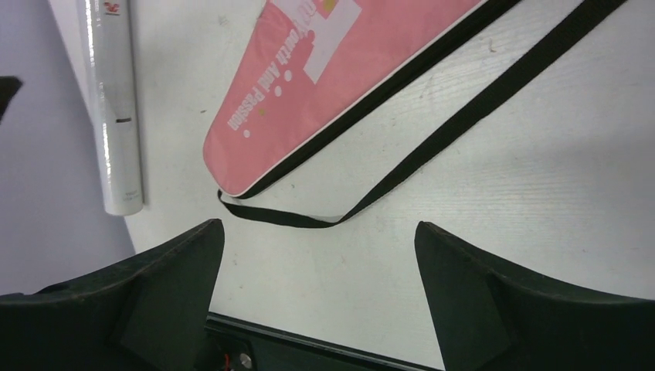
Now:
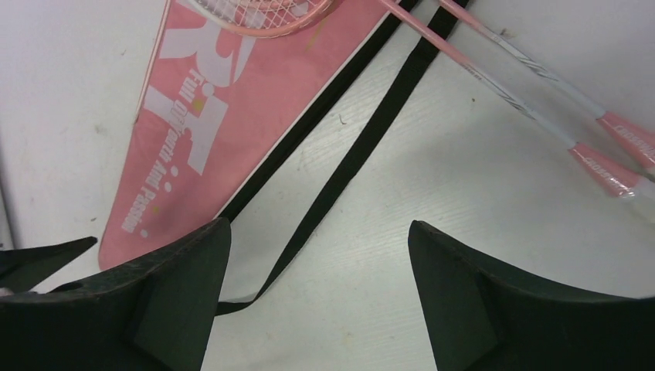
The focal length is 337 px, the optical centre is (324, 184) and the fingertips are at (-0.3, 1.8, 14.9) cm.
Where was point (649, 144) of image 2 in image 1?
out of view
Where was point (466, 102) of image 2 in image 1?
out of view
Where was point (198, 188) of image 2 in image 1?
[309, 98]
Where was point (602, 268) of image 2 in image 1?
out of view
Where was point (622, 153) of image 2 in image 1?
out of view
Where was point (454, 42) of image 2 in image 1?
out of view
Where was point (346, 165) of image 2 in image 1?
[479, 102]
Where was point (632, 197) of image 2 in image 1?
out of view
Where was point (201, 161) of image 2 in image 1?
[319, 69]
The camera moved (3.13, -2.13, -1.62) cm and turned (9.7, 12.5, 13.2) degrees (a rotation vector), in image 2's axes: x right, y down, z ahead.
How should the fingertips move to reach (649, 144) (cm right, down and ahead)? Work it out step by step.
Same point in image 1: out of view, so can't triangulate
Depth by eye ≈ 21.9 cm
Right of the camera ≈ 21.5 cm
Down from the camera ≈ -2.7 cm
Offset = (right, down, depth) - fingertips = (21.5, -2.7, 21.9) - (-0.3, 1.8, 14.9) = (21.8, -4.5, 7.0) cm
Between the fingers? no
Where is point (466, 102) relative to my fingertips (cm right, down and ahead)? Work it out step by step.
Same point in image 1: out of view, so can't triangulate
Depth by eye ≈ 27.0 cm
Right of the camera ≈ 11.5 cm
Down from the camera ≈ -6.7 cm
Offset = (right, down, depth) - fingertips = (11.5, -6.7, 27.0) - (-0.3, 1.8, 14.9) = (11.8, -8.5, 12.1) cm
Between the fingers? no
